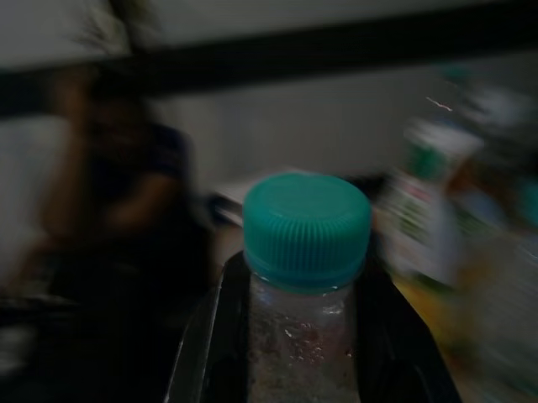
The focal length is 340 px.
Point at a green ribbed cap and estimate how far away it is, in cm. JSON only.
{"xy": [307, 222], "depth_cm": 6.5}
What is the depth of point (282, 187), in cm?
7.7
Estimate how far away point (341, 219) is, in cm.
6.6
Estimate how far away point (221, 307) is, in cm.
6.9
